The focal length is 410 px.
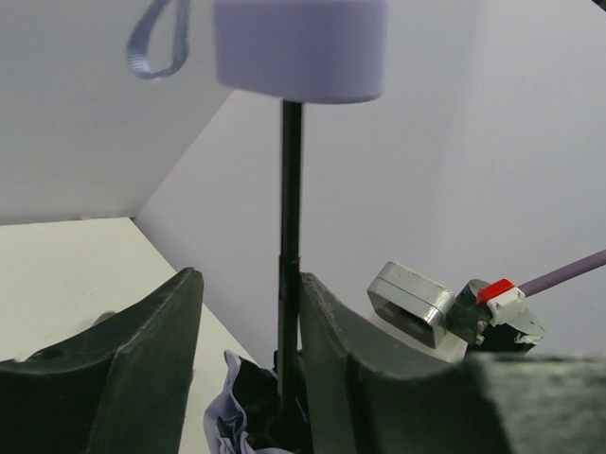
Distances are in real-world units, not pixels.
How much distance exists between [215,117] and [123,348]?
922 millimetres

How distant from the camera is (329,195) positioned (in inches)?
34.62

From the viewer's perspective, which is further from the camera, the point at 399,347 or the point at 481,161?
the point at 481,161

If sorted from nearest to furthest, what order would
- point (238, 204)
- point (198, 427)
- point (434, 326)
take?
point (434, 326)
point (198, 427)
point (238, 204)

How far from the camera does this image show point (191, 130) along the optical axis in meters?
0.902

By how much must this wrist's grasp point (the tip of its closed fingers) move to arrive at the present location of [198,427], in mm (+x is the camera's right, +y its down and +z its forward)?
(-146, 299, 482)

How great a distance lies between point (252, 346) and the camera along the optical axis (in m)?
0.942

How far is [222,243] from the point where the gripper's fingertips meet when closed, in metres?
0.818

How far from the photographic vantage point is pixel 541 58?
77.2 cm

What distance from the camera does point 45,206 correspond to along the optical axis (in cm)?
69.8

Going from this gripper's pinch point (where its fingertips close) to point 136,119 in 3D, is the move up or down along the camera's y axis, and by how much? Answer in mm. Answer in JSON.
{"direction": "up", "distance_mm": 215}

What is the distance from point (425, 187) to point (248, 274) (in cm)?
42.3

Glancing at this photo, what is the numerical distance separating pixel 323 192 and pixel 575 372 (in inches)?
33.56

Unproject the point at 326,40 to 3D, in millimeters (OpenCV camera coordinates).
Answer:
(5, -43, 95)

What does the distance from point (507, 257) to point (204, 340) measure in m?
0.604

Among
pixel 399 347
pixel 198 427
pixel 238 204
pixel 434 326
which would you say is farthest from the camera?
pixel 238 204

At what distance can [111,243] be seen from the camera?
0.820m

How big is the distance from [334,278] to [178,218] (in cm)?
40.3

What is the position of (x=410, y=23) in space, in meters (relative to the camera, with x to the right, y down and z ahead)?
(0.207, -0.397, 0.822)

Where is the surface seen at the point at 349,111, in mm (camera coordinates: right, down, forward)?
(94, -239, 860)

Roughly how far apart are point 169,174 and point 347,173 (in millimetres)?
429

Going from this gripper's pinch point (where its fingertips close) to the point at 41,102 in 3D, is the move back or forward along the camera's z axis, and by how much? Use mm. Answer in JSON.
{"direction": "forward", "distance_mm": 383}

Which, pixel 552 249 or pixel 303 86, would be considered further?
pixel 552 249

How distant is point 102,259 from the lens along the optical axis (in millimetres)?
761

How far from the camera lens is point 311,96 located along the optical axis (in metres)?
0.101

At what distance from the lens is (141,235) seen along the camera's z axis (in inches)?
36.58

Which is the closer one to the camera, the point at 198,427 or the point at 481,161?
the point at 198,427
